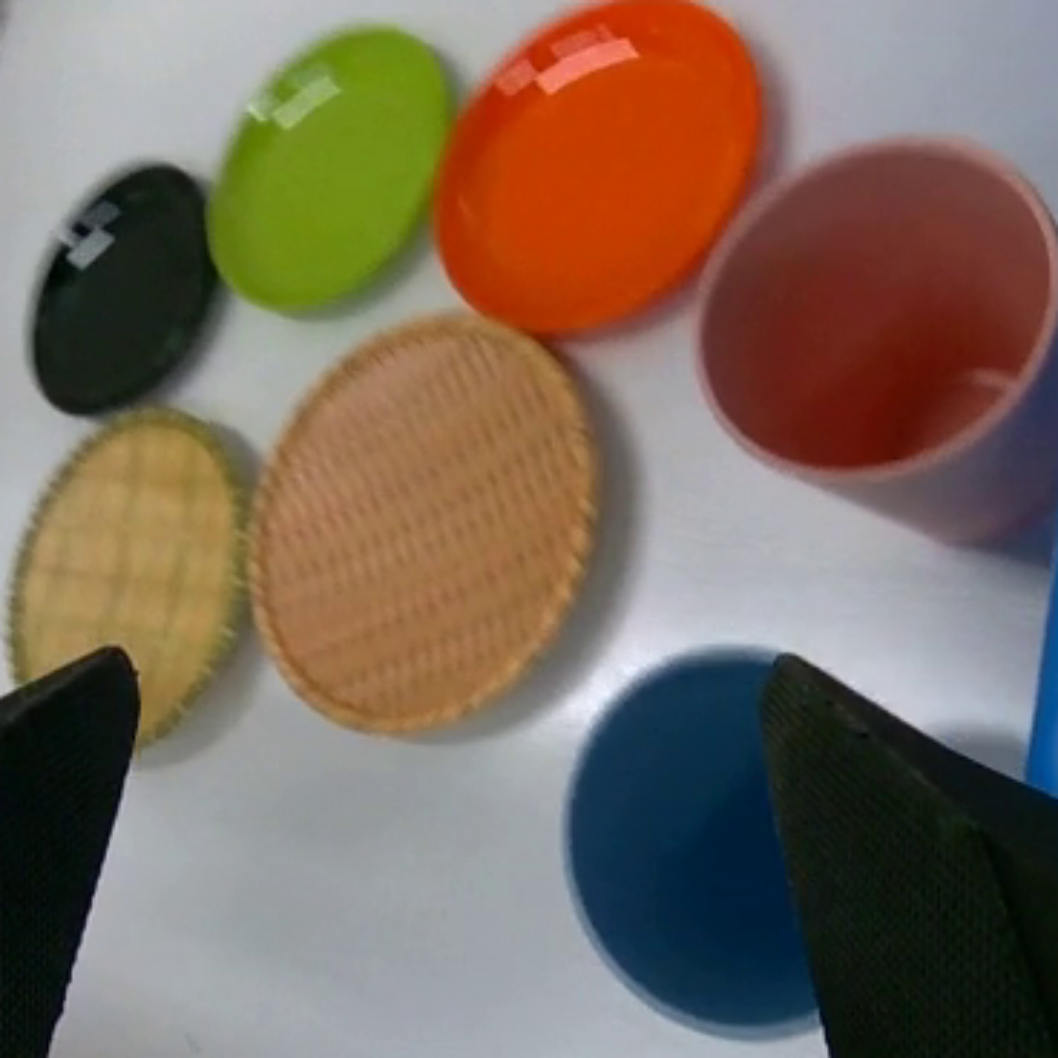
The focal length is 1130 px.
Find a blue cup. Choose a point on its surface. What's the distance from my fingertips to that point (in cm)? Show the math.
Where the fingertips would meet: at (443, 677), depth: about 14.9 cm
Blue cup: at (671, 820), depth: about 29.6 cm
Forward = object depth - fingertip depth = 29.6 - 14.9 = 14.7 cm
Right of the fingertips: about 5.4 cm
Down from the fingertips: about 5.6 cm
Straight-line distance = sqrt(forward^2 + right^2 + down^2) = sqrt(14.7^2 + 5.4^2 + 5.6^2) = 16.6 cm
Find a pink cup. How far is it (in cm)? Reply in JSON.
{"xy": [881, 297], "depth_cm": 31.6}
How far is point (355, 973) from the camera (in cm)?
45.4
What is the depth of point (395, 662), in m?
0.46
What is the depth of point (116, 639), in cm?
56.9
